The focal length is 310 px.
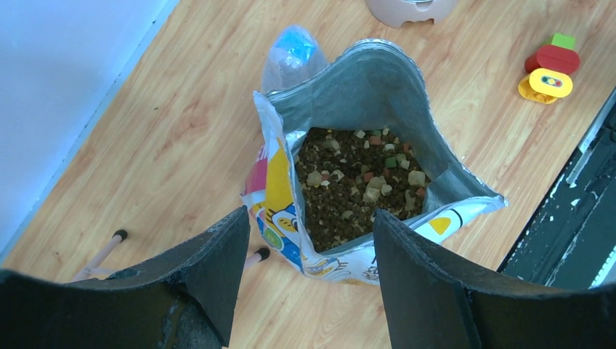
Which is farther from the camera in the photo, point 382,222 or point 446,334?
point 382,222

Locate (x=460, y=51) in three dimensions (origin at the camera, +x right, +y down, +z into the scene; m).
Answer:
(0.243, -0.209, 0.517)

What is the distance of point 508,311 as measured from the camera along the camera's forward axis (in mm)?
49

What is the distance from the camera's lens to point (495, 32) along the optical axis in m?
0.515

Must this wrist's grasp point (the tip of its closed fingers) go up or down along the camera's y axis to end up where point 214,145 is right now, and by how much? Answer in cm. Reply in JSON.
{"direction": "up", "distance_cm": 7.3}

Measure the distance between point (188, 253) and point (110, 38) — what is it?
583mm

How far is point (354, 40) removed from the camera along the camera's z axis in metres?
0.533

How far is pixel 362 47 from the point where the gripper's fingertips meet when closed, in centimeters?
18.2

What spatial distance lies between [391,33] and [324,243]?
1.229ft

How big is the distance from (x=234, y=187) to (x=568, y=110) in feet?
1.825

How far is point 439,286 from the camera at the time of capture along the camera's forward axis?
0.073 m

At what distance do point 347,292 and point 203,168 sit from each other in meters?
0.318

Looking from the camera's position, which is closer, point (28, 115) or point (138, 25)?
point (28, 115)

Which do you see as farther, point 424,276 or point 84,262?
point 84,262

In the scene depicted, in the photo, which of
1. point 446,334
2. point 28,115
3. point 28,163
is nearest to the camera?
point 446,334

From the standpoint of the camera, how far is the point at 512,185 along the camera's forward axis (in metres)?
0.496

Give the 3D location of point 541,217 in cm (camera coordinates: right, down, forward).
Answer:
(35.8, 6.2, 48.9)

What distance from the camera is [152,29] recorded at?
1.854 feet

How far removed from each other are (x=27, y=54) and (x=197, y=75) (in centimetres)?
22.6

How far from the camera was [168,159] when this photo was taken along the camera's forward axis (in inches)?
21.46

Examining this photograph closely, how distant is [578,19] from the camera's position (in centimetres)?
50.5

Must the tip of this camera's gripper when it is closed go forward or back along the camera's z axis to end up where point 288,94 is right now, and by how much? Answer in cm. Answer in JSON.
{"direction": "forward", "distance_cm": 10.5}

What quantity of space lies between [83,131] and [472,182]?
0.632 metres

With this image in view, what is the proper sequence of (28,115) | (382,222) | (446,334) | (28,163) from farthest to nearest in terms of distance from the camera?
1. (28,163)
2. (28,115)
3. (382,222)
4. (446,334)

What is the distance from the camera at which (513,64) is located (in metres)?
0.509

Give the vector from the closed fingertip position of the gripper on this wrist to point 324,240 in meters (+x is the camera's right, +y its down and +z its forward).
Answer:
(0.015, 0.060, 0.240)

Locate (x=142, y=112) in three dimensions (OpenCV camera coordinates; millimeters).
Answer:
(-305, -116, 555)
